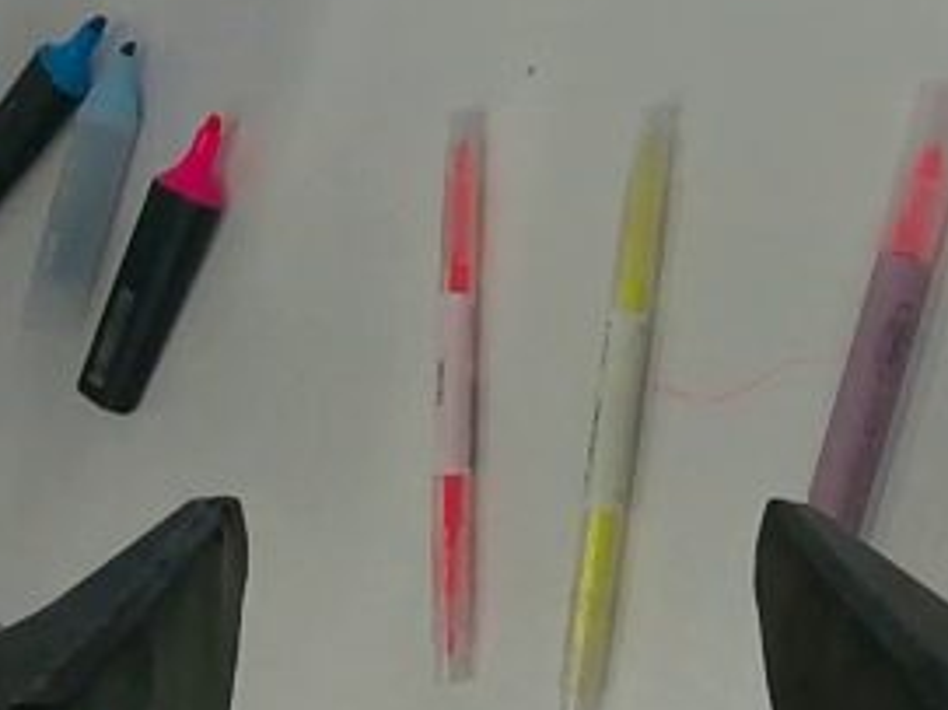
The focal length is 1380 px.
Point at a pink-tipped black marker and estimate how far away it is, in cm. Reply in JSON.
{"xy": [187, 204], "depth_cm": 42.4}
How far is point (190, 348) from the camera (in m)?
0.430
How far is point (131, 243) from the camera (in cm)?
43.6
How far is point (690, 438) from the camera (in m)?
0.324
